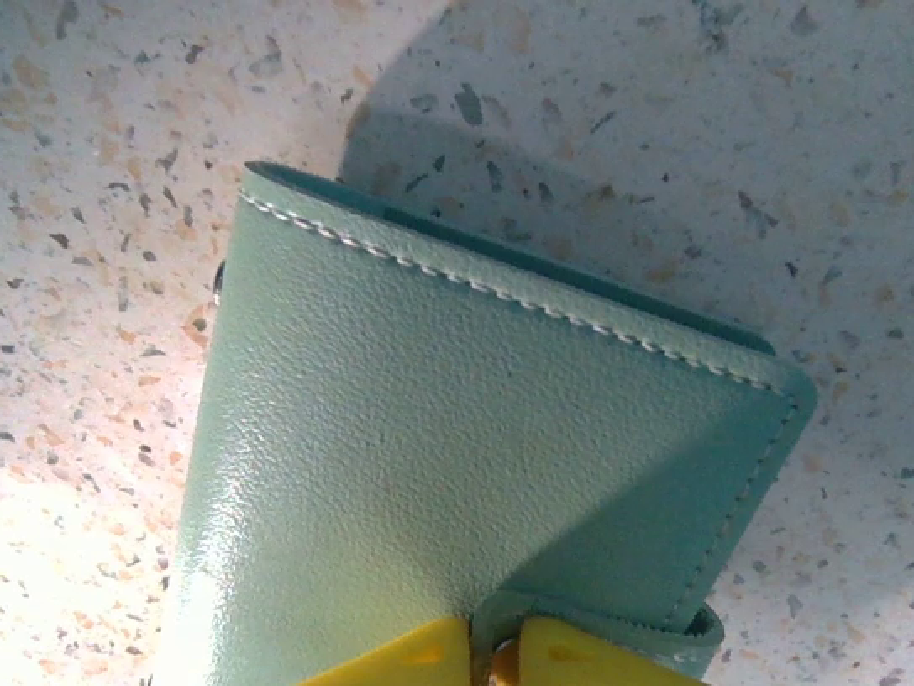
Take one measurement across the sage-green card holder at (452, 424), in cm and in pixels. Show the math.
True span ≈ 7.3 cm
Edges: (191, 474), (718, 571)
Span in pixels = √((718 - 191)² + (571 - 474)²) = 536 px
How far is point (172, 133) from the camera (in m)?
0.090
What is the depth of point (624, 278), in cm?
9.2
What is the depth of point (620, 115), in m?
0.084
